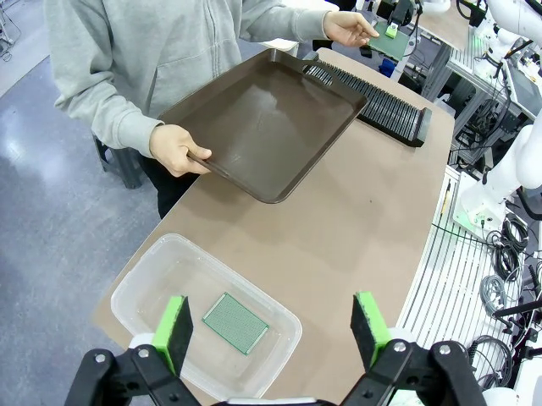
**Question:** Estimate the extra distance from the camera to the spot at (493,79) compared with the spot at (233,234). Round it.
**Answer:** 75 centimetres

**Question:** Give the depth of the spot at (489,354) relative to the camera. Round it.
**Answer:** 73 centimetres

**Question:** At what distance from the camera does the spot at (277,35) appear? Round it.
**Answer:** 70 centimetres

**Question:** Now determine: the spot at (328,206) or the spot at (326,137), which is farther from the camera?
**Answer:** The spot at (328,206)

**Question:** Let me know whether the spot at (465,263) is farther from the camera than 190 centimetres. Answer yes or no.
**Answer:** No

**Question:** Taking depth into account, what's the distance between the spot at (277,35) and the spot at (326,137)? Round it.
**Answer:** 33 centimetres

